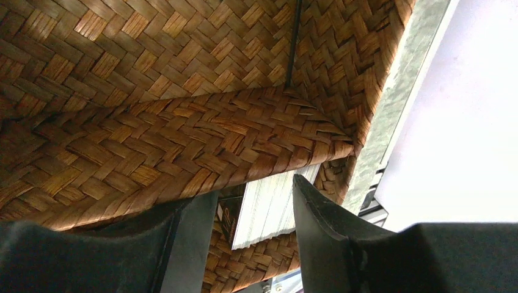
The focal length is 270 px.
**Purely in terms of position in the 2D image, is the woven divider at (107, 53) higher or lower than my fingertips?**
Higher.

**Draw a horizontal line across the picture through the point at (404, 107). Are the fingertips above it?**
No.

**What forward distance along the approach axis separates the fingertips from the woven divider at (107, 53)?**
Approx. 3.2 centimeters.

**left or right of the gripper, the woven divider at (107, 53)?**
Left.

